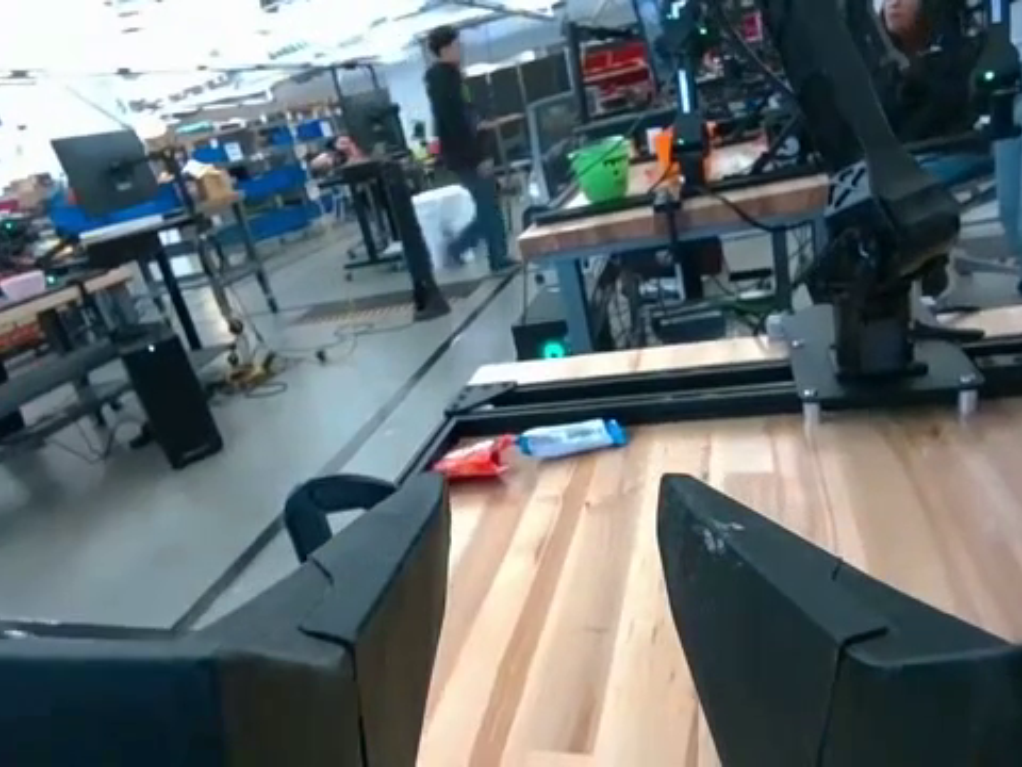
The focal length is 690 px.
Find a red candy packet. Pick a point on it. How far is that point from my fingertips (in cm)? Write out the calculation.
Where the fingertips would meet: at (562, 509), depth ≈ 11.0 cm
Red candy packet: at (473, 461), depth ≈ 58.1 cm
Ahead = object depth - fingertip depth = 58.1 - 11.0 = 47.1 cm
Right of the fingertips ≈ -3.1 cm
Down from the fingertips ≈ 4.1 cm
Distance = sqrt(ahead^2 + right^2 + down^2) = sqrt(47.1^2 + (-3.1)^2 + 4.1^2) = 47.4 cm
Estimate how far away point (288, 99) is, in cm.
512.9
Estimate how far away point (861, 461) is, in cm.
48.0
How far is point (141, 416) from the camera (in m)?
3.85
